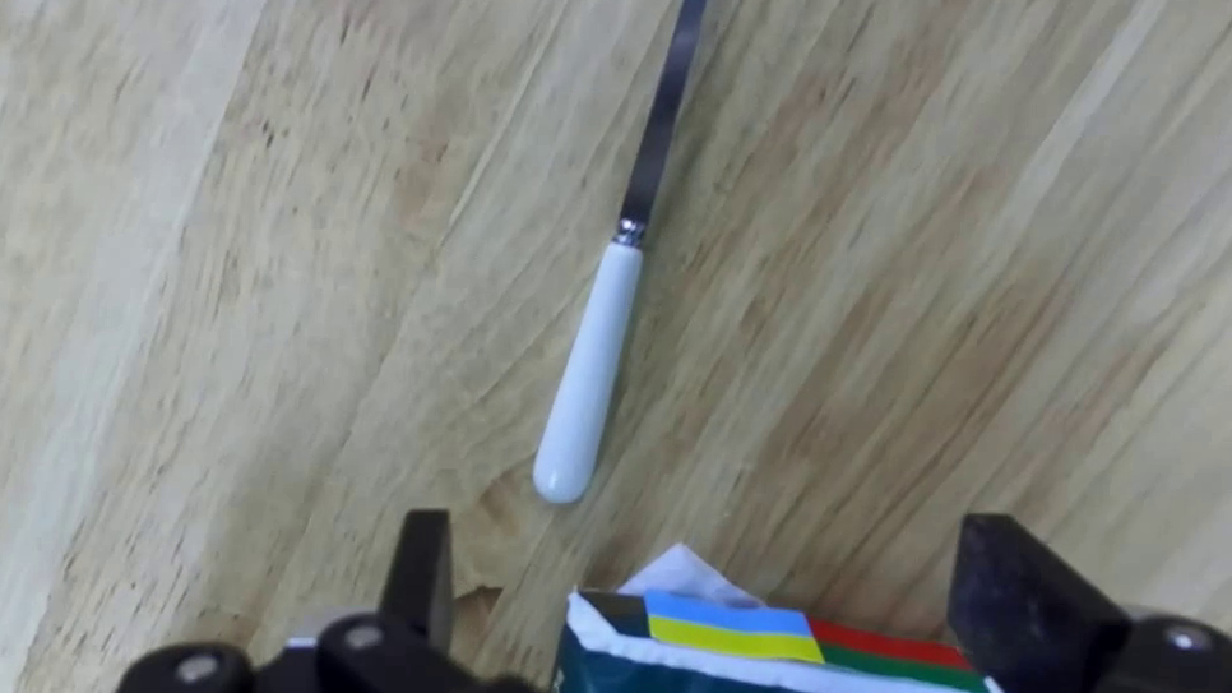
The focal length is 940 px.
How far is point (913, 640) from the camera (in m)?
0.236
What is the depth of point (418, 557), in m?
0.138
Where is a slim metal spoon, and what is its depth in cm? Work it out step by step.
Location: (564, 465)
Endpoints: (555, 502), (674, 24)
Span in the image = √((674 - 555)² + (502 - 24)²) = 493 px
Actual span ≈ 10.4 cm
Depth = focal length · actual span / span in the image = 940 · 10.4 / 493 = 19.8 cm
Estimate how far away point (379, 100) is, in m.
0.196
